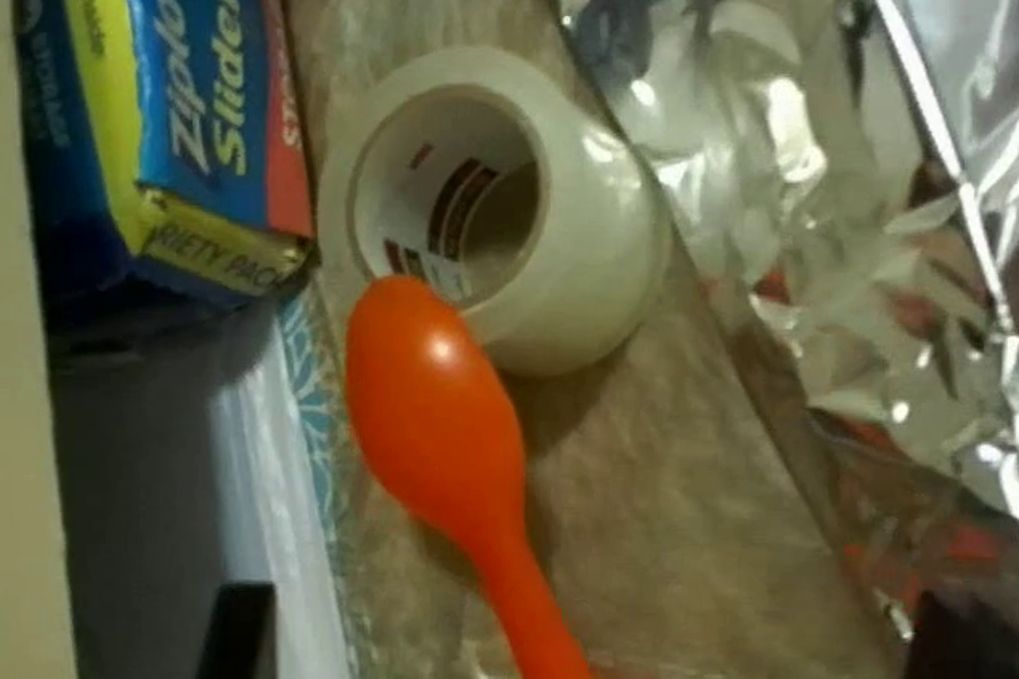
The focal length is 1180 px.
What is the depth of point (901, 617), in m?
0.214
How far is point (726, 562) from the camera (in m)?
0.238
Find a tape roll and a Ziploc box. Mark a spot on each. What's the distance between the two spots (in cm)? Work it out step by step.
Tape roll: at (488, 193), depth ≈ 26.6 cm
Ziploc box: at (159, 109), depth ≈ 23.3 cm
Offset across the image ≈ 6.9 cm
Depth offset = 26.6 - 23.3 = 3.3 cm
Total distance = √(offset across the image² + depth offset²) = √(6.9² + 3.3²) = 7.6 cm
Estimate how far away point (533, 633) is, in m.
0.225
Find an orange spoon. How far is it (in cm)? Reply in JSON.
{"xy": [430, 410], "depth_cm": 21.5}
